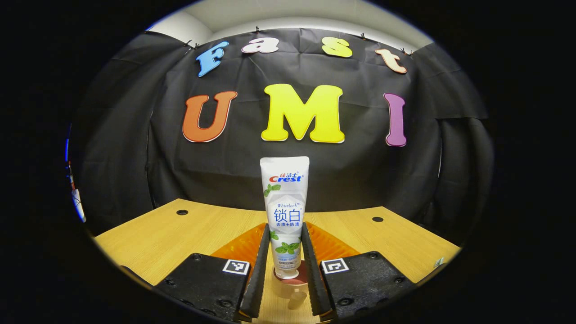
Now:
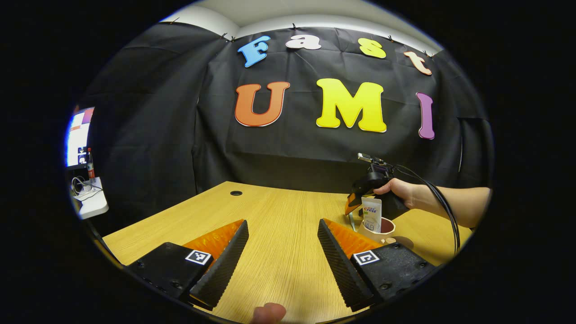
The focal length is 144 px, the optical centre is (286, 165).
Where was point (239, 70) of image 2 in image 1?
[192, 80]
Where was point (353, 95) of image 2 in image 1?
[304, 101]
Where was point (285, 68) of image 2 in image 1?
[236, 75]
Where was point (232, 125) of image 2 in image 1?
[180, 141]
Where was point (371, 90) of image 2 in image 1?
[326, 94]
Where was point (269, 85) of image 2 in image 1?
[216, 96]
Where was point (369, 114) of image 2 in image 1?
[323, 122]
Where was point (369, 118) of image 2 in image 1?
[322, 127]
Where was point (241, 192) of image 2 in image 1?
[187, 212]
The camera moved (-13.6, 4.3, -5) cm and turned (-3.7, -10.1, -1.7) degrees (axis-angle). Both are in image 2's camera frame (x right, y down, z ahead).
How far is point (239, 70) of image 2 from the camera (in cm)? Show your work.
In image 1: (192, 80)
Lens distortion: too large to triangulate
Depth ≈ 65.1 cm
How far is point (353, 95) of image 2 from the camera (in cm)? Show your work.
In image 1: (304, 101)
Lens distortion: too large to triangulate
Depth ≈ 57.2 cm
